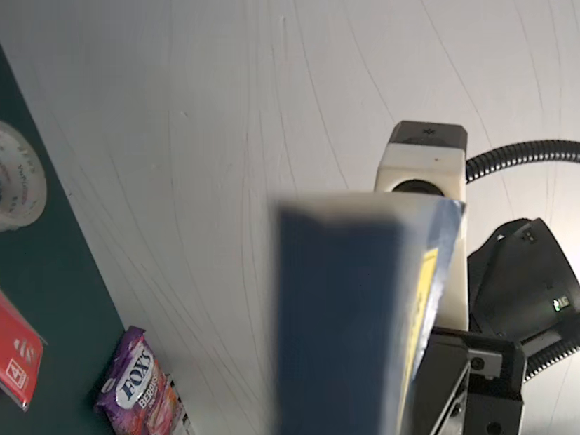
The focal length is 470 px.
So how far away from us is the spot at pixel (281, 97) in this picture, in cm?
60.9 centimeters
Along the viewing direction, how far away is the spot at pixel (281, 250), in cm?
5.3 centimeters
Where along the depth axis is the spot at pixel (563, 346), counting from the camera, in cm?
24.0 centimeters
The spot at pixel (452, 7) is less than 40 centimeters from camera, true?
no
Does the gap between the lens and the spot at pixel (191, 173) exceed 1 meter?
no
